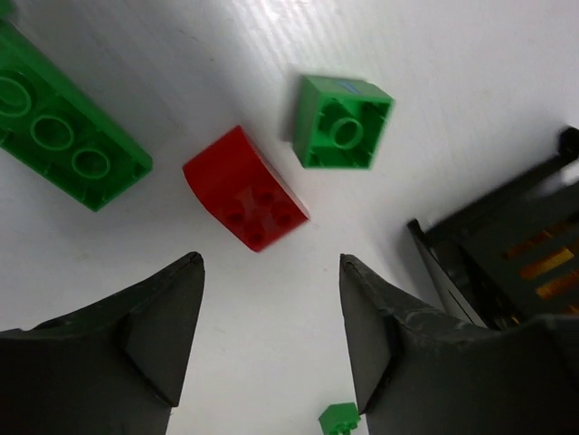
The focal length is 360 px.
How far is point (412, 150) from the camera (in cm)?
18.5
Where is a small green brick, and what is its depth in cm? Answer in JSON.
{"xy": [340, 420], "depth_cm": 37.0}
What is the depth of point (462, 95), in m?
0.171
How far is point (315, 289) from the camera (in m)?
0.238
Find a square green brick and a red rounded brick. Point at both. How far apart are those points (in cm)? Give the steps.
Square green brick: at (342, 123), depth ≈ 14.4 cm
Red rounded brick: at (246, 188), depth ≈ 15.1 cm
Offset in the image plane ≈ 4.7 cm
Depth offset = 15.1 - 14.4 = 0.7 cm
Straight-line distance = √(offset in the image plane² + depth offset²) = √(4.7² + 0.7²) = 4.8 cm
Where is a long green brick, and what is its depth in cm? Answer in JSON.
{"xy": [63, 126], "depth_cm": 12.5}
